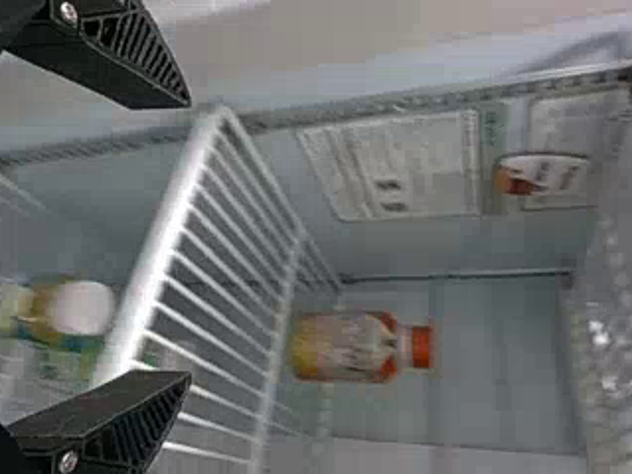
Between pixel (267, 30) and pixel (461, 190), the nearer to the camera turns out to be pixel (267, 30).
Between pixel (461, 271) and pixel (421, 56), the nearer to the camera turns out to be pixel (421, 56).
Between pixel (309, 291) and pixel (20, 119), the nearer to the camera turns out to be pixel (20, 119).
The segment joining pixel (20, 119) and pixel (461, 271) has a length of 47 cm.
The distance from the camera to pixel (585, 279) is 41 cm.
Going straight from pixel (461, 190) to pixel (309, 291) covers 22 cm.
